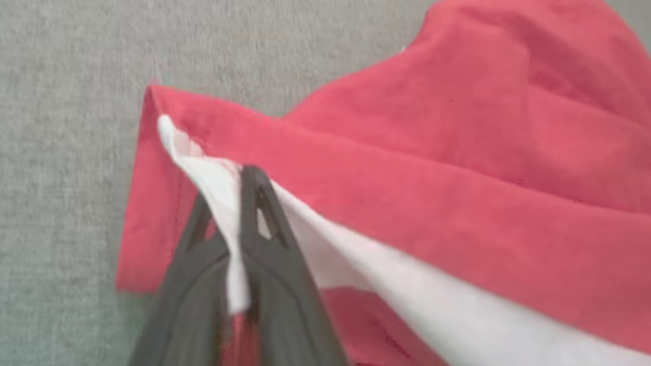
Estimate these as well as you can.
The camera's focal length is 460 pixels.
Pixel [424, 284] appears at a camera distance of 128 millimetres.
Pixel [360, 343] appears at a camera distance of 132 millimetres.
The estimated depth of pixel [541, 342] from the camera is 139 millimetres.
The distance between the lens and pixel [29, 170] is 115 millimetres.
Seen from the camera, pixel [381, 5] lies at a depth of 230 millimetres.
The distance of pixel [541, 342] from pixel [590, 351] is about 16 millimetres.
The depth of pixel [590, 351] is 144 millimetres.
